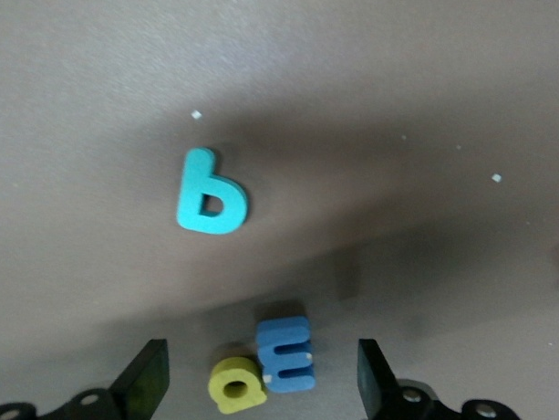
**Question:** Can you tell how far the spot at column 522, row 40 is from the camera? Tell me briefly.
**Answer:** Around 130 mm.

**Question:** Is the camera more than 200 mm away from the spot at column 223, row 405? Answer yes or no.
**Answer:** No.

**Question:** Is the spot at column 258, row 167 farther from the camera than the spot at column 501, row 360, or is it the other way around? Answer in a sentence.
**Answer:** The spot at column 501, row 360 is more distant.

